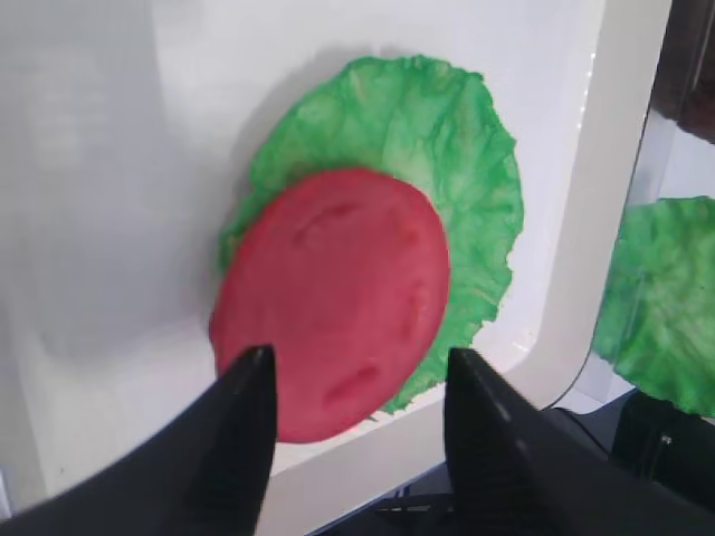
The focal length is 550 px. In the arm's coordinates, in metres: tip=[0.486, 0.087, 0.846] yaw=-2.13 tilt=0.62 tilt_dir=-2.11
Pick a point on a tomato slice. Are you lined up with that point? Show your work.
Tomato slice: at (335, 300)
Spot straight below the gripper: (301, 322)
Offset right in the picture ≈ 0.010 m
Offset up in the picture ≈ 0.004 m
Picture right, in the arm's axes = (cos(yaw), sin(yaw)) = (cos(-2.13), sin(-2.13)) = (-0.531, -0.848)
Picture up, in the arm's axes = (-sin(yaw), cos(yaw)) = (0.848, -0.531)
Move = offset right * picture right + offset up * picture up = 0.010 * (-0.531, -0.848) + 0.004 * (0.848, -0.531) = (-0.002, -0.011) m
Goal = tip + move = (0.486, 0.087) + (-0.002, -0.011) = (0.484, 0.076) m
Distance to move = sqrt((-0.002)^2 + (-0.011)^2) = 0.011 m
Lined up (within 0.02 m)? 0.011 < 0.02, so yes
